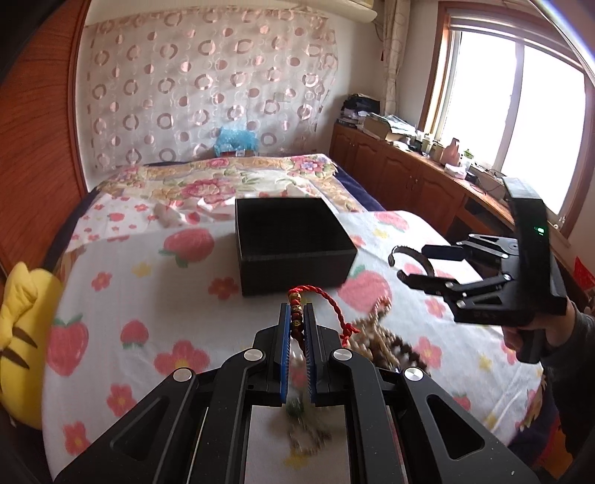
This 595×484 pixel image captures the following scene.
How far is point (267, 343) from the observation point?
86 mm

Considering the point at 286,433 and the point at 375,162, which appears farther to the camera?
the point at 375,162

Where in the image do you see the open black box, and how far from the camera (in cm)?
(298,272), 24.1 cm

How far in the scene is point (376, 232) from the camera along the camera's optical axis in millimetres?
392

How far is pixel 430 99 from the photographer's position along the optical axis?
136.5 cm

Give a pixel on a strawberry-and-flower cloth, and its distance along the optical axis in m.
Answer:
[149, 305], 0.212 m

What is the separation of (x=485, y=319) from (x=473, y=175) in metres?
1.630

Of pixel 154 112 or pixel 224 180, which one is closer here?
pixel 224 180

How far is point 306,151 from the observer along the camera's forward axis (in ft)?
6.986

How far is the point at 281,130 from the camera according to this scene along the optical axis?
6.244 ft

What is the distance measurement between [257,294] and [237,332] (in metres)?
0.051

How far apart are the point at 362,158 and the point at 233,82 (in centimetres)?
130.0

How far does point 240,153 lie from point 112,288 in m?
1.743

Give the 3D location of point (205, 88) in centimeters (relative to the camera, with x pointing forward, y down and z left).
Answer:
(140.9, -135.0, 75.2)

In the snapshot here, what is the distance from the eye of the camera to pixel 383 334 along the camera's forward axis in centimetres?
21.7

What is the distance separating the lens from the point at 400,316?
253mm

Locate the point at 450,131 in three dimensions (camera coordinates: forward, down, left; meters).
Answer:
(1.428, -1.041, -1.321)

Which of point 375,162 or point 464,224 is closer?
point 464,224

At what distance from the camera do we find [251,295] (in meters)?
0.249

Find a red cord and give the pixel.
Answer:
[329, 298]

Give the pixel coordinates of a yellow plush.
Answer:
(22, 328)
